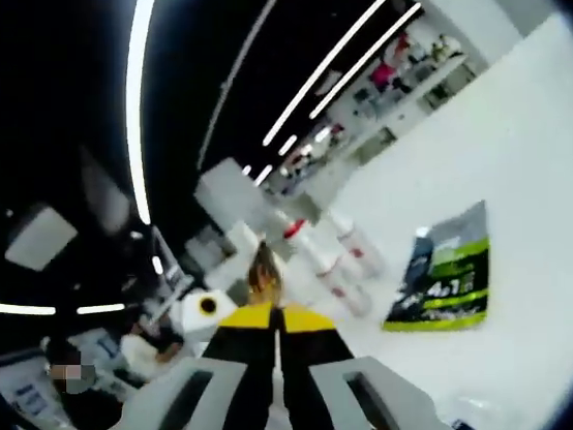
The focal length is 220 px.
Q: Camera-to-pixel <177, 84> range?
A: Its depth is about 2269 mm.
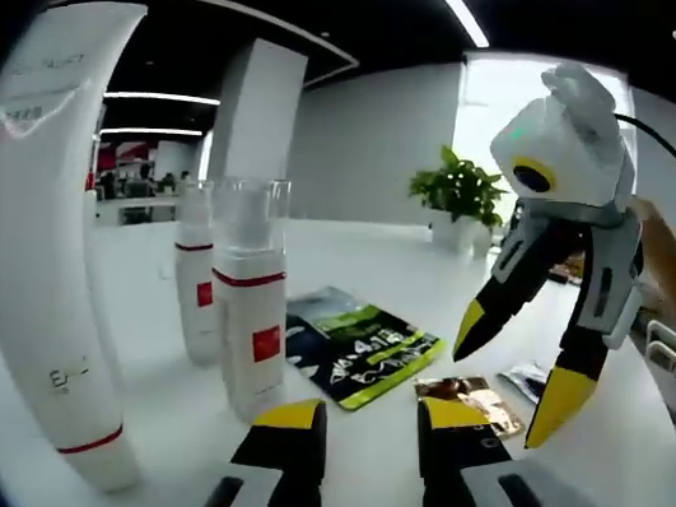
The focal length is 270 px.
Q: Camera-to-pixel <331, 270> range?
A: Its depth is about 427 mm.
